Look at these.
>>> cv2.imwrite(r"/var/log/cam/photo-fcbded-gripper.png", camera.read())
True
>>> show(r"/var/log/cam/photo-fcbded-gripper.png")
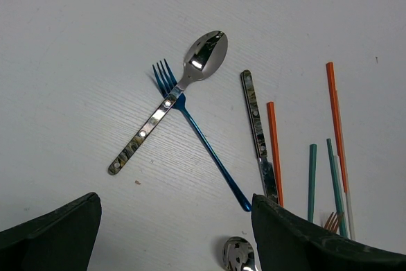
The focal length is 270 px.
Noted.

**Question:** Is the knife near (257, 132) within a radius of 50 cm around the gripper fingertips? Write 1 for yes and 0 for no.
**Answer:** 1

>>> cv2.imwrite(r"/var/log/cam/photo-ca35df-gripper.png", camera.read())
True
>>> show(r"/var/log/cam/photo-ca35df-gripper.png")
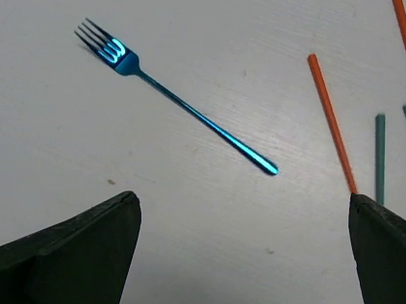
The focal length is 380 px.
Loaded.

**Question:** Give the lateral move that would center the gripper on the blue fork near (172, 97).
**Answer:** 7.1 cm left

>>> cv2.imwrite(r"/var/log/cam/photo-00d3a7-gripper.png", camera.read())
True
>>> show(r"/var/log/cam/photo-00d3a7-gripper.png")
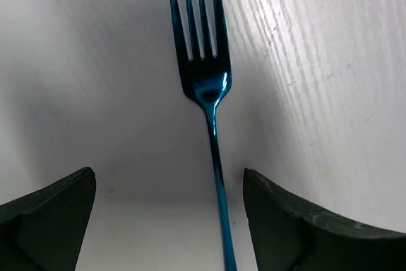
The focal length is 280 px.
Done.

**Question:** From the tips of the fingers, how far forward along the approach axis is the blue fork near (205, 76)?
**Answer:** roughly 2.4 cm

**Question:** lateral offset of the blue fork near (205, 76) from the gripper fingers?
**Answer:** 1.8 cm right

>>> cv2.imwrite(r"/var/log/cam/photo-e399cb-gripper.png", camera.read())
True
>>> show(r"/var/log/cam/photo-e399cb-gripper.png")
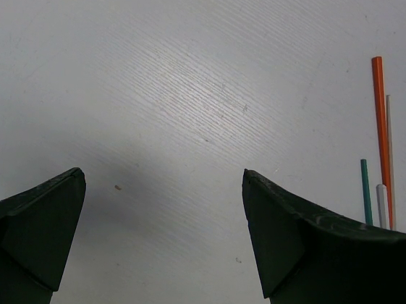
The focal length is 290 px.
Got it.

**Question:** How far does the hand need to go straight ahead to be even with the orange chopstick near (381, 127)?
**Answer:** roughly 12.7 cm

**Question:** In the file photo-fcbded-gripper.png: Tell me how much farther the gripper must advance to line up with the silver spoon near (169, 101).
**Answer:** roughly 18.4 cm

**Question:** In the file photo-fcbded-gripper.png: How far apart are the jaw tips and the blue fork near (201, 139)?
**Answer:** roughly 20.0 cm

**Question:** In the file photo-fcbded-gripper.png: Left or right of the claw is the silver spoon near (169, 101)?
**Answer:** left

